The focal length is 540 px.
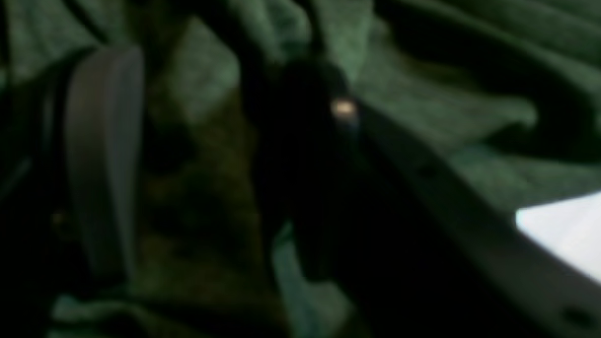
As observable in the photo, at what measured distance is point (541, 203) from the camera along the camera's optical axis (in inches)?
5.53

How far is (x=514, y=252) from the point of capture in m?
0.069

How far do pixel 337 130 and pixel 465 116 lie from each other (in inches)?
2.29

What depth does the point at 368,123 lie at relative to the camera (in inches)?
3.53

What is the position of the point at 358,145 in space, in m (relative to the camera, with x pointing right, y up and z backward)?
(0.009, 0.004, -0.088)

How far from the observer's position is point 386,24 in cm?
13.7

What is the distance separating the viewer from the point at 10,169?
73mm

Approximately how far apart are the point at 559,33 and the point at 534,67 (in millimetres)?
10

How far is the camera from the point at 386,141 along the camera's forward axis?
0.087 m

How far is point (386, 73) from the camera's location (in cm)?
13.4

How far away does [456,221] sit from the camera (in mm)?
73

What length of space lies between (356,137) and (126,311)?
0.171 feet

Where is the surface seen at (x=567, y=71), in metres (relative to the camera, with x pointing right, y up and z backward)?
(0.061, 0.023, -0.136)

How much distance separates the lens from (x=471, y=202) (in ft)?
0.253

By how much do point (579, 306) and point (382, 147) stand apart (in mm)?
33

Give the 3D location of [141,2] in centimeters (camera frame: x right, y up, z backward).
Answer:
(-3.6, 3.8, -11.6)

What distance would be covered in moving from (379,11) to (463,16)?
0.019 meters
